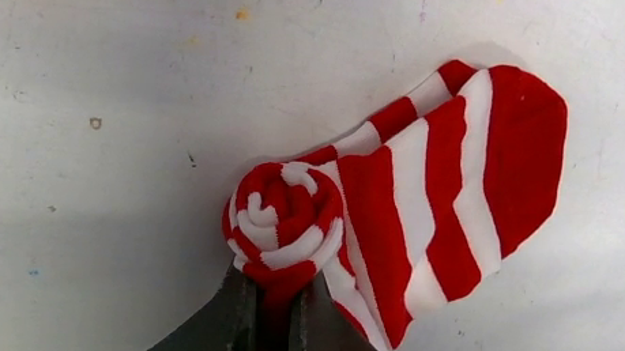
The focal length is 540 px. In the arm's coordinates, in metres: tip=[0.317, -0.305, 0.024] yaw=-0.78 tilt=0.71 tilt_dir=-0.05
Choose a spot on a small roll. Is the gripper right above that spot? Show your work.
Small roll: pixel (283, 223)
Spot straight below the gripper: (260, 247)
Error right in the image ≈ -0.007 m (as if seen from straight overhead; perspective puts the point's pixel right of the landing spot)
Error up in the image ≈ 0.021 m
Image right, in the arm's axes = (cos(yaw), sin(yaw)) = (cos(-0.78), sin(-0.78)) = (0.711, -0.703)
Image up, in the arm's axes = (-sin(yaw), cos(yaw)) = (0.703, 0.711)
Move = error right · image right + error up · image up = -0.007 · (0.711, -0.703) + 0.021 · (0.703, 0.711) = (0.010, 0.020) m
Goal = tip + move = (0.317, -0.305) + (0.010, 0.020) = (0.327, -0.285) m
Distance to move = √(0.010² + 0.020²) = 0.022 m
Lined up (within 0.02 m)? 0.022 ≥ 0.02, so no
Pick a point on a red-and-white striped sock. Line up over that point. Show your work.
Red-and-white striped sock: pixel (445, 184)
Spot straight below the gripper: (260, 247)
Error right in the image ≈ 0.059 m
Error up in the image ≈ 0.013 m
Image right, in the arm's axes = (cos(yaw), sin(yaw)) = (cos(-0.78), sin(-0.78)) = (0.711, -0.703)
Image up, in the arm's axes = (-sin(yaw), cos(yaw)) = (0.703, 0.711)
Move = error right · image right + error up · image up = 0.059 · (0.711, -0.703) + 0.013 · (0.703, 0.711) = (0.051, -0.032) m
Goal = tip + move = (0.317, -0.305) + (0.051, -0.032) = (0.368, -0.337) m
Distance to move = √(0.051² + (-0.032)²) = 0.060 m
Lined up already (within 0.02 m)? 0.060 ≥ 0.02, so no
